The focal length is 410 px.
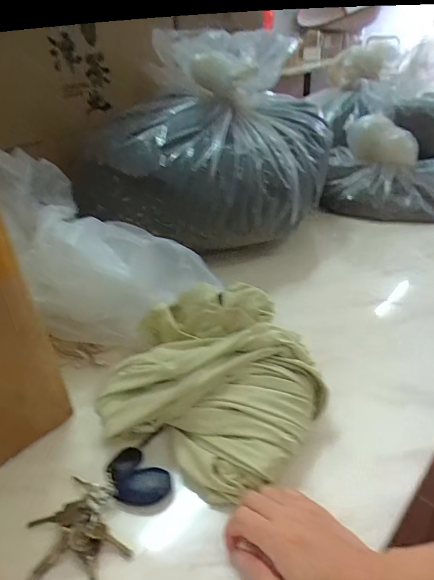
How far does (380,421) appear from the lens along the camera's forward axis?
461 millimetres

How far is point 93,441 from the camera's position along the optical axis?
456 millimetres

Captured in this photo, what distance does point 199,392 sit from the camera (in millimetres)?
434

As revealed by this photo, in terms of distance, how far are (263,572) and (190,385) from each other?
17.7 cm

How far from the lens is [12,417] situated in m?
0.432

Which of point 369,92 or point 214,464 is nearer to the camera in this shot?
point 214,464

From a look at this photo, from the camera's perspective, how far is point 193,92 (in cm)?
78.9

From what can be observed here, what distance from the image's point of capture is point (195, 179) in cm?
66.7

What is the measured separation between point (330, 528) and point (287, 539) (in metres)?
0.040

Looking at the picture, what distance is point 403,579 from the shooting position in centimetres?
28.6

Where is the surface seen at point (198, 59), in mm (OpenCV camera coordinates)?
(-32, -407, 721)

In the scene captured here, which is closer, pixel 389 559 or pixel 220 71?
pixel 389 559

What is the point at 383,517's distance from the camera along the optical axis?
390 millimetres

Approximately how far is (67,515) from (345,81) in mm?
1247

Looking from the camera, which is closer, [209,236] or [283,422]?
[283,422]

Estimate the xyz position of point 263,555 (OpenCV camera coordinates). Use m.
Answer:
(0.038, 0.213, 0.327)

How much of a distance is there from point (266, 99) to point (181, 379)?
61.8 centimetres

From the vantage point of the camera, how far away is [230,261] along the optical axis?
32.27 inches

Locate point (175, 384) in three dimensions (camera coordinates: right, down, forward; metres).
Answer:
(-0.044, 0.100, 0.434)

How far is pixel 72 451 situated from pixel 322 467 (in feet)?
0.890

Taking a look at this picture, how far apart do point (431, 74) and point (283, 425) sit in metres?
1.418

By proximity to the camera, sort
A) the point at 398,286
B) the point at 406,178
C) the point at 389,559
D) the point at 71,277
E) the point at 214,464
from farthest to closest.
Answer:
the point at 406,178 > the point at 398,286 > the point at 71,277 > the point at 214,464 > the point at 389,559

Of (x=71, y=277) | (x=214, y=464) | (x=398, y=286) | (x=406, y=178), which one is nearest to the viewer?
(x=214, y=464)
